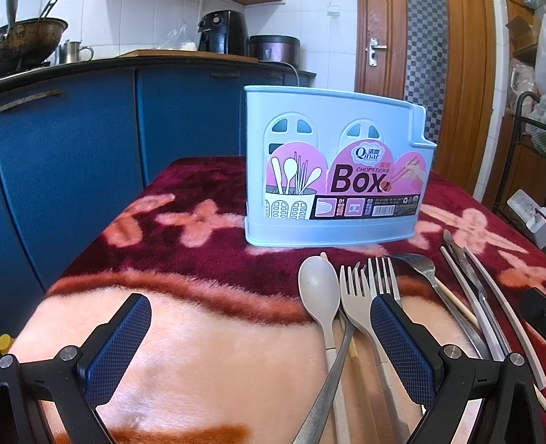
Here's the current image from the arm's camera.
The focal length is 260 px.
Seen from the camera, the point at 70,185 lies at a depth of 458 millimeters.
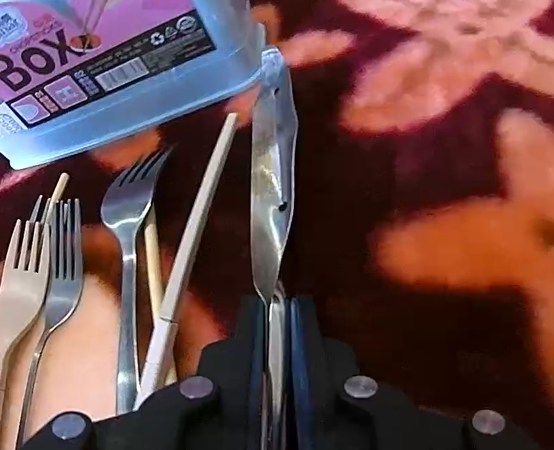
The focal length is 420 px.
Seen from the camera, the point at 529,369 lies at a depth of 94 millimeters.
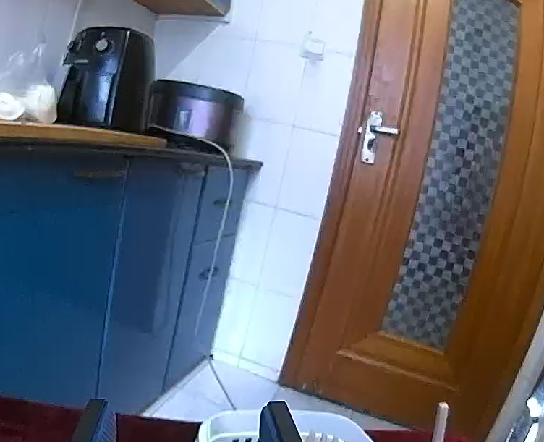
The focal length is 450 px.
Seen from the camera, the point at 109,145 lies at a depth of 744 millimeters.
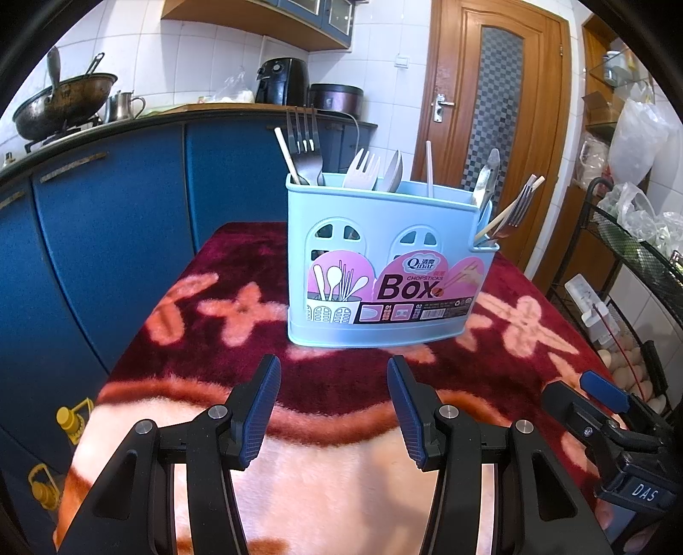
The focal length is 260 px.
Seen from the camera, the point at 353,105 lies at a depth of 1172 millimeters.
